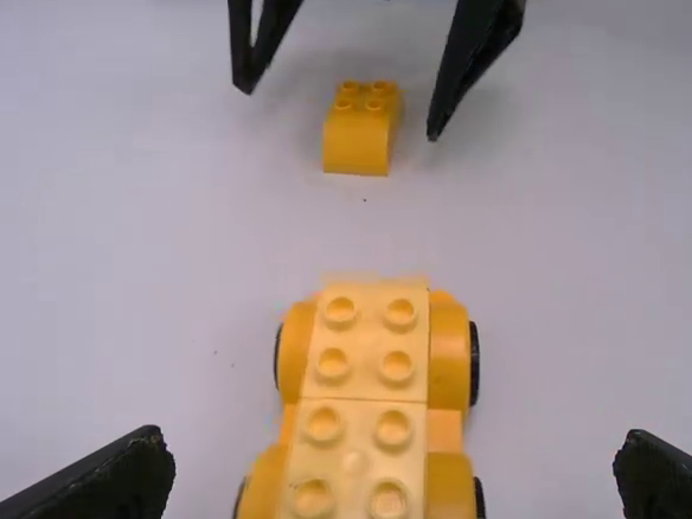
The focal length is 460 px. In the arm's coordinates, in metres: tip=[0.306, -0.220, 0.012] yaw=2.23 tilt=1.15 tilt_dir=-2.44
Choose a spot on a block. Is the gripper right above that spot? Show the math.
Block: pixel (364, 116)
Going straight down, the gripper lands at: (397, 471)
Gap right in the image ~ -0.013 m
Gap up in the image ~ 0.166 m
Image right, in the arm's axes = (cos(yaw), sin(yaw)) = (cos(2.23), sin(2.23)) = (-0.612, 0.790)
Image up, in the arm's axes = (-sin(yaw), cos(yaw)) = (-0.790, -0.612)
Move = gap right * image right + gap up * image up = -0.013 * (-0.612, 0.790) + 0.166 * (-0.790, -0.612) = (-0.123, -0.112) m
Target = tip + move = (0.306, -0.220) + (-0.123, -0.112) = (0.183, -0.332) m
Length of the move = sqrt((-0.123)**2 + (-0.112)**2) = 0.166 m
Lined up (within 0.02 m)? 0.166 >= 0.02, so no
